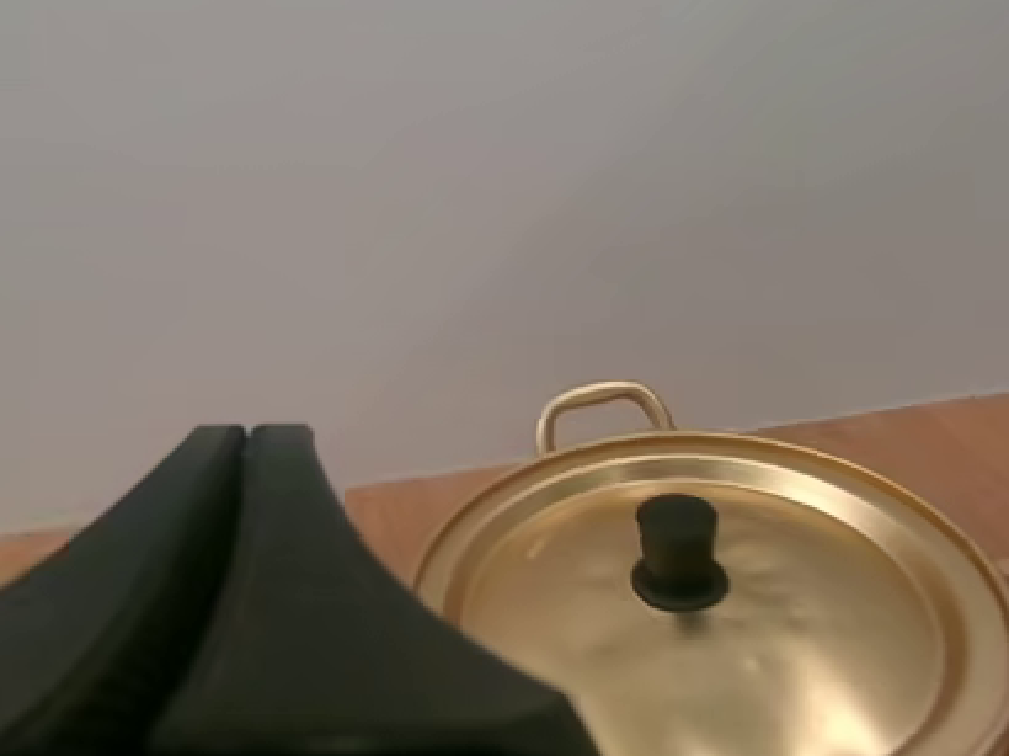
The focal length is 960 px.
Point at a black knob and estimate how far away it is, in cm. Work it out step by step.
Location: (680, 579)
Opposite edges: (680, 496), (680, 611)
Size in the image = 611 - 496 = 115 px
Physical size ≈ 3.3 cm
Depth = focal length · physical size / size in the image = 960 · 3.3 / 115 = 27.5 cm
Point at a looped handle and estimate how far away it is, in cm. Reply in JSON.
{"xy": [616, 390], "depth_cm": 37.7}
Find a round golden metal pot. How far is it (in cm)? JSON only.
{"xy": [805, 690], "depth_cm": 24.4}
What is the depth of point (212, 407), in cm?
50.3
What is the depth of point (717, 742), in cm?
23.6
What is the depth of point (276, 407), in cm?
50.1
